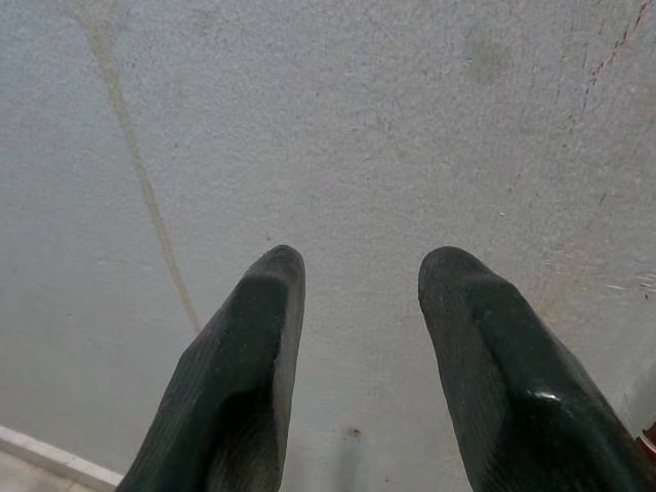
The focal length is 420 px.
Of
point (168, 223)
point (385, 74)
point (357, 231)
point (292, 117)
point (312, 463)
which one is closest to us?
point (385, 74)

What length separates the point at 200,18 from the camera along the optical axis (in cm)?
18.7

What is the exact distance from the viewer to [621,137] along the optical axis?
6.37 inches

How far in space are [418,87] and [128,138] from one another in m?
0.17

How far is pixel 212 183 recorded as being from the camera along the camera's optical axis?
0.803 ft

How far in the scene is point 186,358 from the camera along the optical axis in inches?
2.49

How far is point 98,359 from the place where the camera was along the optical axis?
1.491 feet

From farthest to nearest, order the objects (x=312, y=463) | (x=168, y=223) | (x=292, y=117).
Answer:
(x=312, y=463) > (x=168, y=223) > (x=292, y=117)

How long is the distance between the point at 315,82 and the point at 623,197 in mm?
142

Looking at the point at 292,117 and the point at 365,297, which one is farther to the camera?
the point at 365,297

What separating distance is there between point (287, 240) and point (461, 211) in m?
0.10

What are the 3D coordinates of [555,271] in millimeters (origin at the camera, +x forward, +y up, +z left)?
(207, -15, -113)

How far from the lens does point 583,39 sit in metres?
0.15

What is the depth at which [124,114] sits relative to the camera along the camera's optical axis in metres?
0.23

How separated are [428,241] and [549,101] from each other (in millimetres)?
86

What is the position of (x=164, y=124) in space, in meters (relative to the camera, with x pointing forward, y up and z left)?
(0.229, 0.064, 0.091)

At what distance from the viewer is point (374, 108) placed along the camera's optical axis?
0.19 meters

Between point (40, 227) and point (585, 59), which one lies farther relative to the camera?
point (40, 227)

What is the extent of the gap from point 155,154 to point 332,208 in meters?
0.11

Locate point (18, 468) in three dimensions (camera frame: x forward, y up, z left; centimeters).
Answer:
(87.2, -47.8, 64.9)

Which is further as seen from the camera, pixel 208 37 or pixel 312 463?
pixel 312 463

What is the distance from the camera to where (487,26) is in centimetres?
15.4

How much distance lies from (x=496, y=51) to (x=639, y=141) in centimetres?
6.6
